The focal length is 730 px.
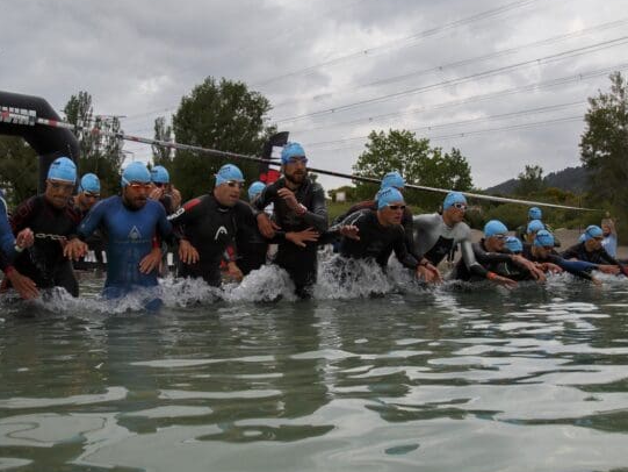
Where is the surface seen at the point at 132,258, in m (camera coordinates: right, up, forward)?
(-1.89, -0.24, 7.56)

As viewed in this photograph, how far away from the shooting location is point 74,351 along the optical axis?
4.82 metres

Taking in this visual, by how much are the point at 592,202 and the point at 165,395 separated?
39.9m

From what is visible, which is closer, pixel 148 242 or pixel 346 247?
pixel 148 242

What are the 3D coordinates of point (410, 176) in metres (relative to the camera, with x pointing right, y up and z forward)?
(7.65, 4.76, 58.22)

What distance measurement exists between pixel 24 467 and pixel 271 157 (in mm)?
16314

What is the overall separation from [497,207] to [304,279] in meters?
40.1

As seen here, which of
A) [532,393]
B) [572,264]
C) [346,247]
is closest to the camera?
[532,393]

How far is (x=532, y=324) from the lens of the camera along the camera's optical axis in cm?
655

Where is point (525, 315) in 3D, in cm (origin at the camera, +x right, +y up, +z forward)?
(211, -80, 739)

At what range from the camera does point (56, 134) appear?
15761 millimetres

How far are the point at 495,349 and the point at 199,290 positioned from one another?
407 centimetres

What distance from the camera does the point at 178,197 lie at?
11.3 metres

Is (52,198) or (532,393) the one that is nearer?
(532,393)

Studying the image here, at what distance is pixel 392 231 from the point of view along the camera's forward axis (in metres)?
9.34

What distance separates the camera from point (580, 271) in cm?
1155

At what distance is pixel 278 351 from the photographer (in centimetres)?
486

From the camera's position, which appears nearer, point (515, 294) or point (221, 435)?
point (221, 435)

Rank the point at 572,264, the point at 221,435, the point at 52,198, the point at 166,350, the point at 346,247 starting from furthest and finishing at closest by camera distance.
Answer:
the point at 572,264
the point at 346,247
the point at 52,198
the point at 166,350
the point at 221,435

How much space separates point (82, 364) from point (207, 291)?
3924 mm

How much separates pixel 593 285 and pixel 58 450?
1092 centimetres

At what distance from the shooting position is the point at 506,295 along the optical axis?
985 cm

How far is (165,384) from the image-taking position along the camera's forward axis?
371 centimetres
